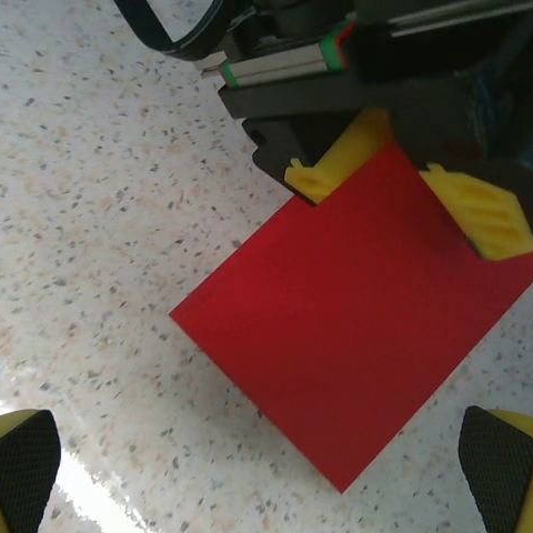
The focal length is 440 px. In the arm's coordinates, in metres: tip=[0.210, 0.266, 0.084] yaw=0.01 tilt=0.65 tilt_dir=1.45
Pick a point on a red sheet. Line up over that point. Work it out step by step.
Red sheet: at (356, 299)
Going straight down, the gripper lands at: (241, 397)
Error right in the image ~ 0.044 m
Error up in the image ~ 0.037 m
Image right, in the arm's axes = (cos(yaw), sin(yaw)) = (cos(0.01), sin(0.01)) = (1.000, 0.010)
Image up, in the arm's axes = (-sin(yaw), cos(yaw)) = (-0.010, 1.000)
Move = error right * image right + error up * image up = 0.044 * (1.000, 0.010) + 0.037 * (-0.010, 1.000) = (0.044, 0.037) m
Goal = tip + move = (0.210, 0.266) + (0.044, 0.037) = (0.254, 0.303) m
Length of the move = sqrt(0.044**2 + 0.037**2) = 0.057 m
Lined up already (within 0.02 m)? 0.057 >= 0.02, so no
